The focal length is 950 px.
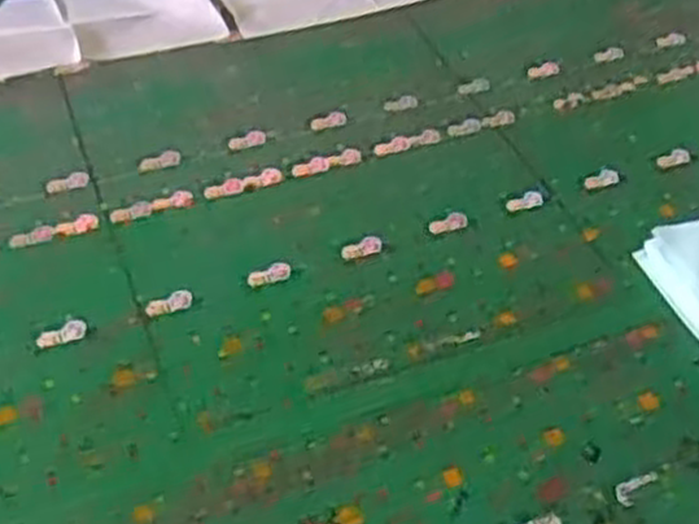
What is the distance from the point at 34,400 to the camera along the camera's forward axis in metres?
0.631

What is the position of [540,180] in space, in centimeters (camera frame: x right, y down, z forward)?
(16.3, -6.9, 81.2)

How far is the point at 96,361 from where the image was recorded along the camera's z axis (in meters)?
0.655

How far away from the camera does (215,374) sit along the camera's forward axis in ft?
2.142

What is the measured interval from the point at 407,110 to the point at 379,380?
0.304 metres

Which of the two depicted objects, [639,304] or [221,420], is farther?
[639,304]

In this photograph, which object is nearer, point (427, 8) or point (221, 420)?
point (221, 420)

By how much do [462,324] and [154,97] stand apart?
0.362 metres

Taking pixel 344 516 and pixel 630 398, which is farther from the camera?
pixel 630 398

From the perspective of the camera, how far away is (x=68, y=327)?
670 mm

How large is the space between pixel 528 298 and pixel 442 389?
4.39 inches

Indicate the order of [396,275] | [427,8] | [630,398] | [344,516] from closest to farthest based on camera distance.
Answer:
[344,516] < [630,398] < [396,275] < [427,8]

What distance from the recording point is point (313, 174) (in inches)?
31.63

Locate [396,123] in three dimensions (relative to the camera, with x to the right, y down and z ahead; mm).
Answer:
(42, -124, 850)

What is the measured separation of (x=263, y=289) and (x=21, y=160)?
0.821ft

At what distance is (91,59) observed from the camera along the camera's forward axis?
891 millimetres

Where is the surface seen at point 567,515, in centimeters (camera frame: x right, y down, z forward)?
(13.4, 15.6, 59.3)

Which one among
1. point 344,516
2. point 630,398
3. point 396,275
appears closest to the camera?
point 344,516

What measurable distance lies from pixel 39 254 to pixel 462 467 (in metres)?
0.354

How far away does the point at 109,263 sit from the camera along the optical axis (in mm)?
719

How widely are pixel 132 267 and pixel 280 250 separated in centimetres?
11.2

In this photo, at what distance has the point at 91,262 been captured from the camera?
719 millimetres

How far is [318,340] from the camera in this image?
67.7cm
